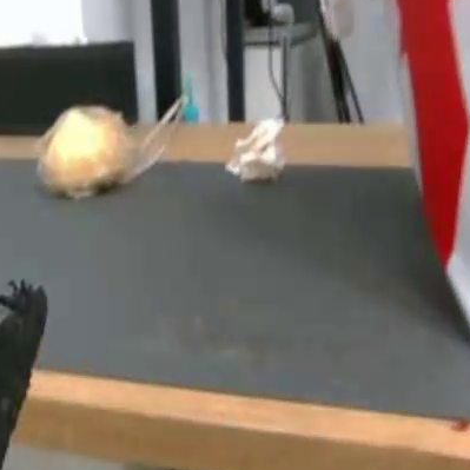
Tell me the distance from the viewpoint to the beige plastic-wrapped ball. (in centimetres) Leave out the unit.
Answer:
53.5
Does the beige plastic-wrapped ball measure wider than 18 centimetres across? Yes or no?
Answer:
no
